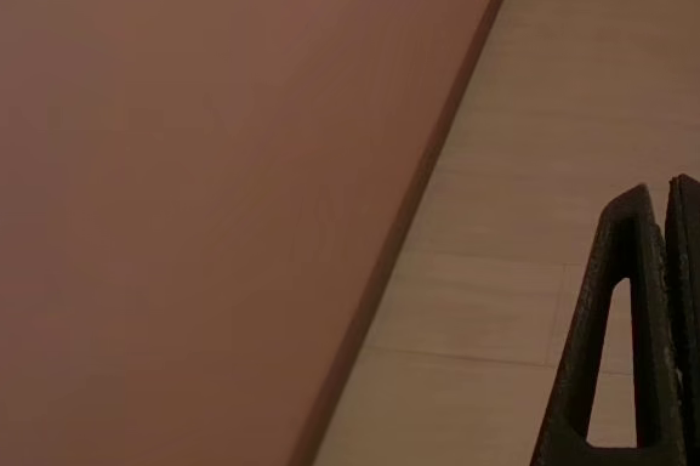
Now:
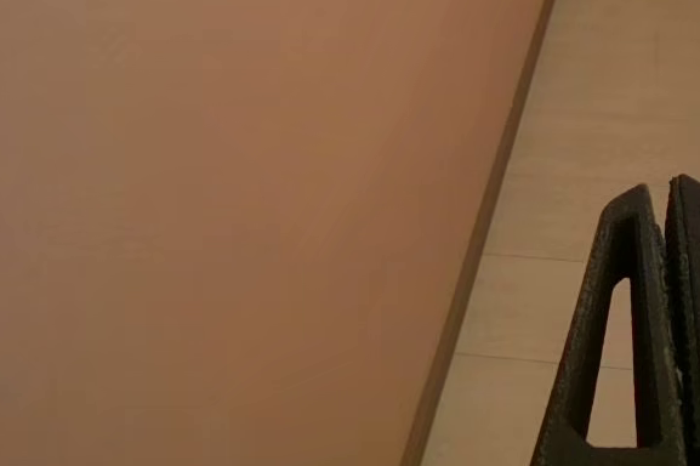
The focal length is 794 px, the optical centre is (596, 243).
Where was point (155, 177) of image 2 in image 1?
out of view
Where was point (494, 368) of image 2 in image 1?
[400, 362]
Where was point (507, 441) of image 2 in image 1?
[405, 434]
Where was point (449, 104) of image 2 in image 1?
[352, 100]
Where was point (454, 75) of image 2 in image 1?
[359, 71]
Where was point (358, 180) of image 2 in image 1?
[226, 172]
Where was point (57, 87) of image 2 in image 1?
out of view
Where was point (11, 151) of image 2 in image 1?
out of view
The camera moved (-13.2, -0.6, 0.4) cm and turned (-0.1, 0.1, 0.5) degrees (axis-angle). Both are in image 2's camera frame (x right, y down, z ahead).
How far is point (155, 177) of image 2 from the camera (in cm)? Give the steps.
In image 1: out of view, so can't triangulate
Depth ≈ 44.9 cm
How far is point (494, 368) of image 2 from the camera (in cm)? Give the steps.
In image 1: (400, 362)
Lens distortion: small
Corrected for the turn = (400, 362) rotated by (0.1, -0.1, -0.5) degrees = (400, 362)
Parallax in x = 400 - 494 = -94 px
Pixels from centre = 400 - 596 = -196 px
Depth = (focal length · move right - pixels from centre · move ahead) / parallax = (794 · (-13.2) - (-196) · 0.4) / (-94) = (-10480.8 - (-78.4)) / (-94) = -10402.4 / (-94) = 110.7 cm
